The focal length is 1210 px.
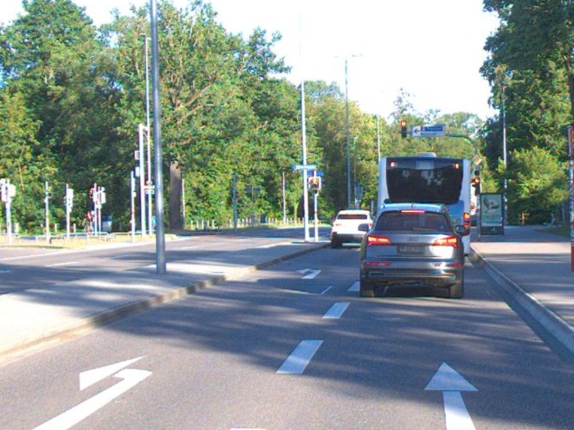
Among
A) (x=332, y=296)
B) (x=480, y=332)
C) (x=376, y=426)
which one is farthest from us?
(x=332, y=296)

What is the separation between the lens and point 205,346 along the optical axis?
45.2 ft

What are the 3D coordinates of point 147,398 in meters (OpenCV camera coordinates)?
(-1.13, 1.42, 10.09)

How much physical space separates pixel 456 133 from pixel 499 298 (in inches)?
1617

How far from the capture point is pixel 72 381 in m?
11.1

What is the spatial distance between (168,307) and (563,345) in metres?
7.28

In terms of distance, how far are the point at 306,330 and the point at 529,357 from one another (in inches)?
143

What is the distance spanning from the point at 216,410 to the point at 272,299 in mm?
11546

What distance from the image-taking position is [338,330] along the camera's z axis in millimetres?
15736

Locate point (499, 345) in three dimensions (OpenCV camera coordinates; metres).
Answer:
(2.46, 1.45, 13.96)

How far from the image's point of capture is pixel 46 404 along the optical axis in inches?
389

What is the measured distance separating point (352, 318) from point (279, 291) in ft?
18.2

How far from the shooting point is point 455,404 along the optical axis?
9764 millimetres

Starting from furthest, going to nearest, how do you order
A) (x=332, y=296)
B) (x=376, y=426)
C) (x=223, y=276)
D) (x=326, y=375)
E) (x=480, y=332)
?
1. (x=223, y=276)
2. (x=332, y=296)
3. (x=480, y=332)
4. (x=326, y=375)
5. (x=376, y=426)

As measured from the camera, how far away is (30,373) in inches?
456

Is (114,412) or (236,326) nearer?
(114,412)

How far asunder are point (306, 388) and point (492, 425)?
2.29m

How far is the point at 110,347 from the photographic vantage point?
45.0 feet

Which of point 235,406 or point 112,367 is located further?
point 112,367

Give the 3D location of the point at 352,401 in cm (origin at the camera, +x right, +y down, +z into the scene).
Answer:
(53, 144, 988)

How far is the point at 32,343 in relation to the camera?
1355cm

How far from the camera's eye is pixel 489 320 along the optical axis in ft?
56.1

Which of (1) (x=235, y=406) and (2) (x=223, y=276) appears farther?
(2) (x=223, y=276)
